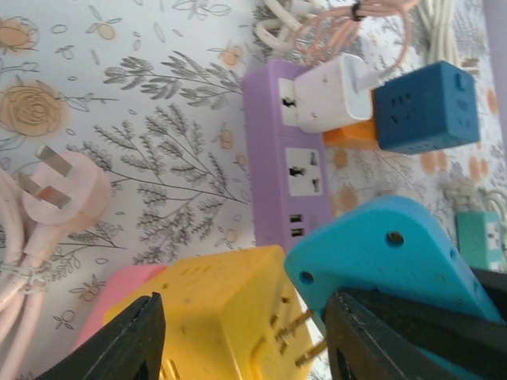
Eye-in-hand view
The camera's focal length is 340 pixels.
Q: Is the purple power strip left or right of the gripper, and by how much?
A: 1.2 inches to the right
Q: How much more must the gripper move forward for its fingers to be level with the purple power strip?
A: 6.0 inches
